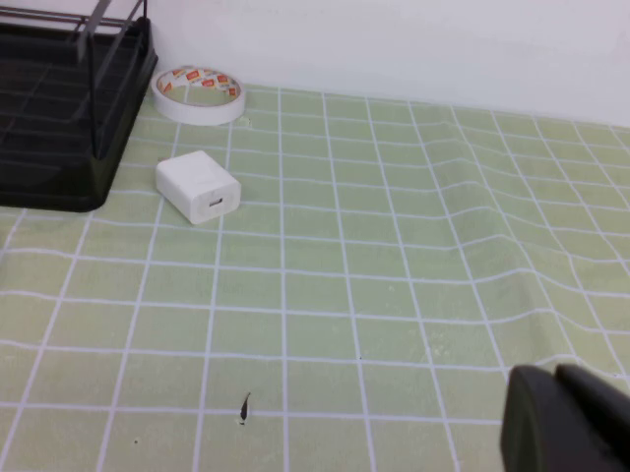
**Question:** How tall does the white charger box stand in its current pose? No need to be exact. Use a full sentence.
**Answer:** As it sits, the white charger box is 27 mm tall.

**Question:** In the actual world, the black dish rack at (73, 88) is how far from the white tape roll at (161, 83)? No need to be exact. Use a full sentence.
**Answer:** The vector from the black dish rack at (73, 88) to the white tape roll at (161, 83) has a length of 87 mm.

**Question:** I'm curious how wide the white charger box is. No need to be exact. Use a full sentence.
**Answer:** The white charger box measures 62 mm across.

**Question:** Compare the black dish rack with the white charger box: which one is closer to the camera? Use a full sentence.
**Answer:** From the camera's viewpoint, the closer of the black dish rack and the white charger box is the white charger box.

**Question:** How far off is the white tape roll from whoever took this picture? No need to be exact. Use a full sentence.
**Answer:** From where the picture was taken, the white tape roll is about 610 mm away.

